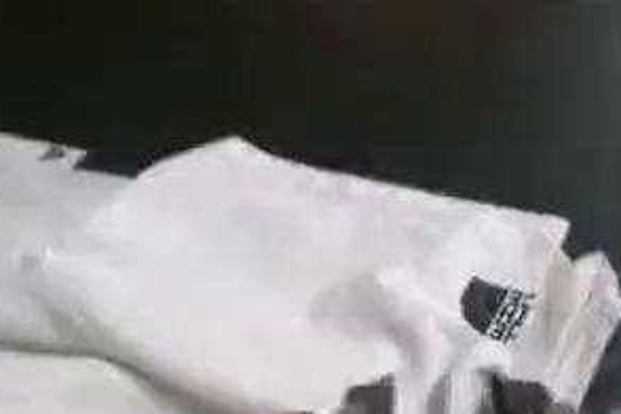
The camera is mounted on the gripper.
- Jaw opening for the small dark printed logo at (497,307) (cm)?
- around 2.4 centimetres
